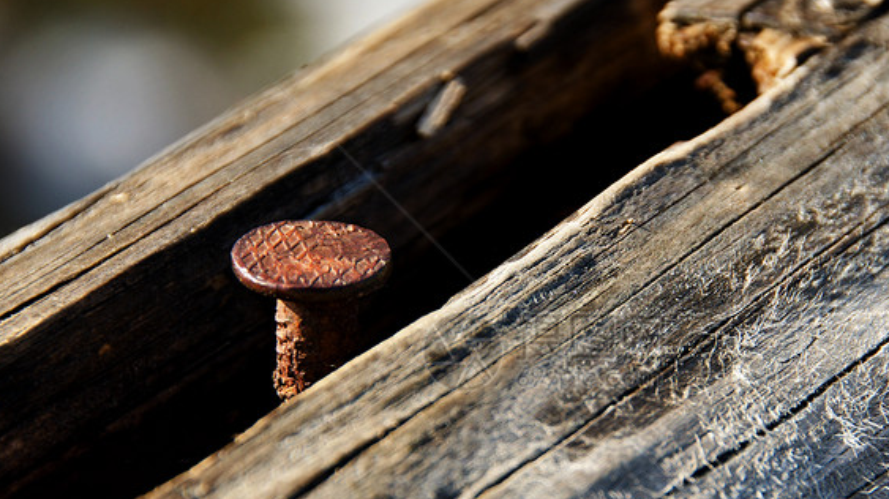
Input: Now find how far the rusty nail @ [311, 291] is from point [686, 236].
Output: 0.9 inches
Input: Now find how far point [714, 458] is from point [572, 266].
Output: 0.6 inches
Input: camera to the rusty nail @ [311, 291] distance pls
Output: 3.2 inches
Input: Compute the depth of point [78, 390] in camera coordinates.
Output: 3.4 inches
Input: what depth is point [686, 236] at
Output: 3.3 inches
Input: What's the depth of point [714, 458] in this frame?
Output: 3.0 inches
